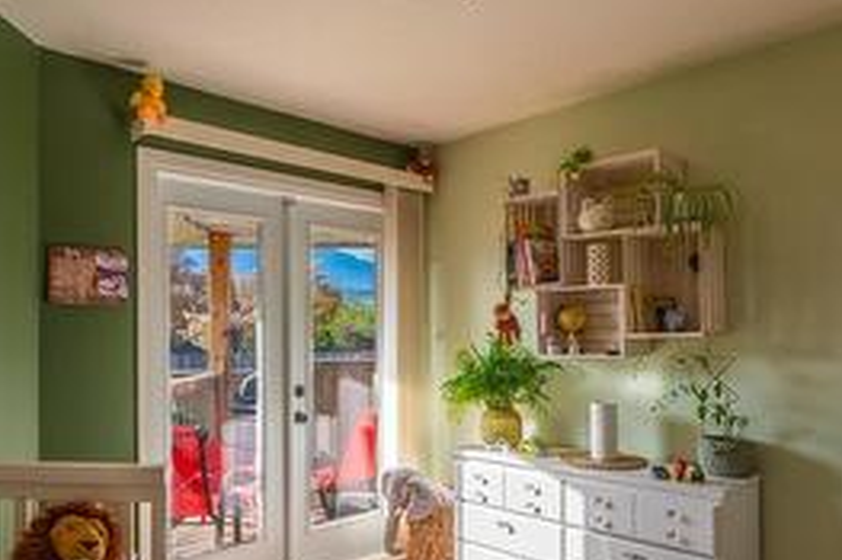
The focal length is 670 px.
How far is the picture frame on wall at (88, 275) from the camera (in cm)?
267.0
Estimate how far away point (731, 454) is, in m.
2.531
